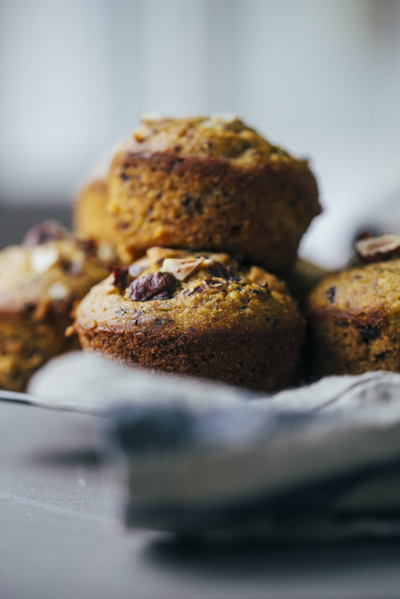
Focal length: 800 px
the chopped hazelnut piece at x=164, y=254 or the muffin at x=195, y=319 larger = the muffin
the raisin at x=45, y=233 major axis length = 0.017 m
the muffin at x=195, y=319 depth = 0.225 m
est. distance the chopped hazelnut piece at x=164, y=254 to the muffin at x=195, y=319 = 0.029 m
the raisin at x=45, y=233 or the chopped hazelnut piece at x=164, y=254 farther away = the raisin
